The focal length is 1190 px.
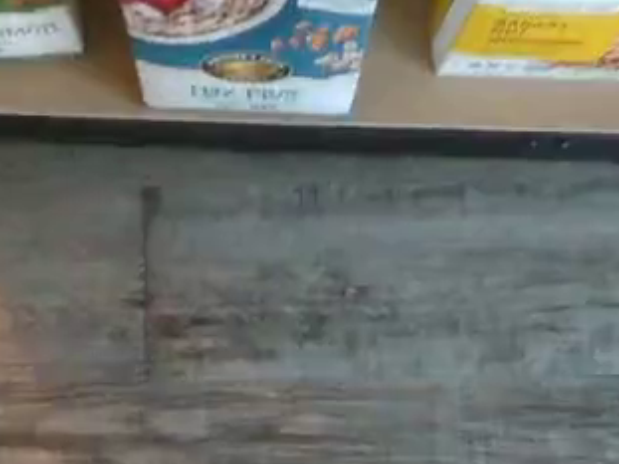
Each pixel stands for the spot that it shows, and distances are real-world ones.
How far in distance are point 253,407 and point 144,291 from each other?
0.349 ft

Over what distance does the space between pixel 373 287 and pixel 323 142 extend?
4.03 inches

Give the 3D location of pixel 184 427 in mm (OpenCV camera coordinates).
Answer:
(-83, 129, 786)

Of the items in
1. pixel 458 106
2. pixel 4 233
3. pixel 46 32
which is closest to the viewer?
pixel 46 32

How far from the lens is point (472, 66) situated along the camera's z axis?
2.426 ft

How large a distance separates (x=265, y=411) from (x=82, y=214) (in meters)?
0.18

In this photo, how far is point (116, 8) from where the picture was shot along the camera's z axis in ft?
2.47

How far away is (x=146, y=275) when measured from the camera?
80.3cm

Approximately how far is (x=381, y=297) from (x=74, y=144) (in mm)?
230

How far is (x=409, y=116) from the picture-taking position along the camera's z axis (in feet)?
2.47

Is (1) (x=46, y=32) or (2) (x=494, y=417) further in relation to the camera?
(2) (x=494, y=417)

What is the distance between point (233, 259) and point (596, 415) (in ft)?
0.87

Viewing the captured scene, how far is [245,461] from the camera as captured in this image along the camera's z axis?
784 mm

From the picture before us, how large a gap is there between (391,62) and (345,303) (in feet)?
0.53

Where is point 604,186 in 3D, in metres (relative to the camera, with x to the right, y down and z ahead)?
(0.203, -0.031, 0.830)

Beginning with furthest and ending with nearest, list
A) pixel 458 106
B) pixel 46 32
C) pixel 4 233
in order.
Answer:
pixel 4 233 > pixel 458 106 > pixel 46 32

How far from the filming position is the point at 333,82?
0.69 metres

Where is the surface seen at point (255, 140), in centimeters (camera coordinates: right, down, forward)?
(-3.5, -6.0, 79.7)

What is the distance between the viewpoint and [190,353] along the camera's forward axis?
795 millimetres

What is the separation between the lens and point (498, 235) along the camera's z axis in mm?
819

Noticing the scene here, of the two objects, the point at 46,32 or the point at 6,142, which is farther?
the point at 6,142

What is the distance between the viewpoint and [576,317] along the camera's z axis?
81.1cm
